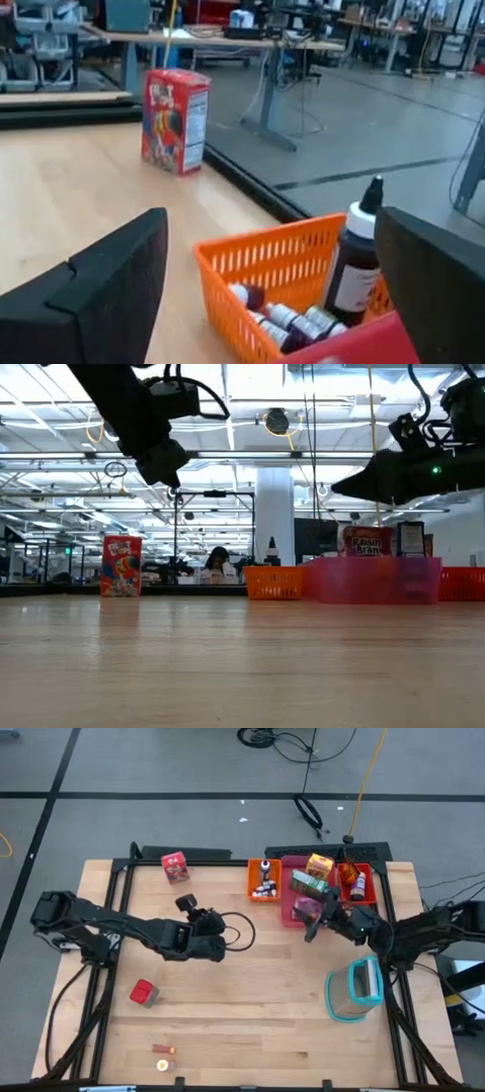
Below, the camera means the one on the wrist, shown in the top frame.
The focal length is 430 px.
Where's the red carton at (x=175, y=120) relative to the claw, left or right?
Left
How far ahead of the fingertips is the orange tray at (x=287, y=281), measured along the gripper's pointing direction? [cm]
~19.1 cm
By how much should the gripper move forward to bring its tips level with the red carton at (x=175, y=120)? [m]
~0.394 m
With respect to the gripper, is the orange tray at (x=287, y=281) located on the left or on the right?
Right
